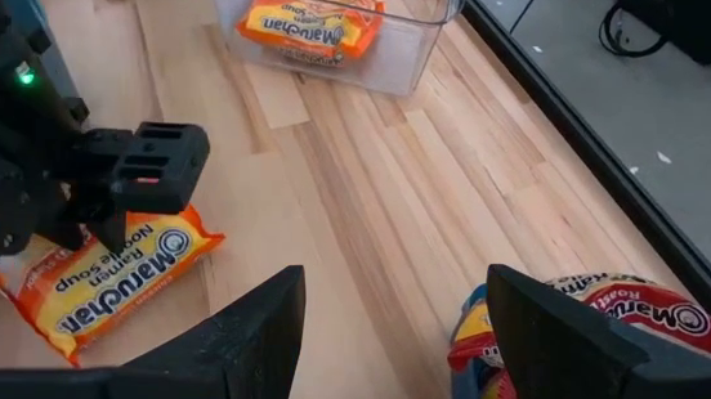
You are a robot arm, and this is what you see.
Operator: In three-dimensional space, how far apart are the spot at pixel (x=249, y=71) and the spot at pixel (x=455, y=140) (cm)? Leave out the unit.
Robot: 23
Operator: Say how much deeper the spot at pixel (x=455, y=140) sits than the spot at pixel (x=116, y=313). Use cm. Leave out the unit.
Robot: 15
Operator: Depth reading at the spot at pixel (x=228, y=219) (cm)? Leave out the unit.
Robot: 35
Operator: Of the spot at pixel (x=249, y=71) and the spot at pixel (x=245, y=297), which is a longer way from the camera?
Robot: spot at pixel (x=249, y=71)
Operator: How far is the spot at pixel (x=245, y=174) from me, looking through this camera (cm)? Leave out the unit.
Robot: 38
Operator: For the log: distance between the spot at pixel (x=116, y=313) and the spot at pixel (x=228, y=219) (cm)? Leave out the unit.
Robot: 11
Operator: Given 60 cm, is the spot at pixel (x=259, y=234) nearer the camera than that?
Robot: yes
